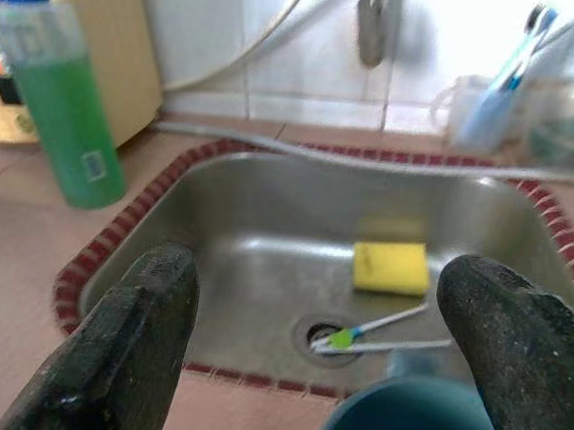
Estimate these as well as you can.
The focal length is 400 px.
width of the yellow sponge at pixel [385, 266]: 9.4 centimetres
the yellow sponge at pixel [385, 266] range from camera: 52.5 centimetres
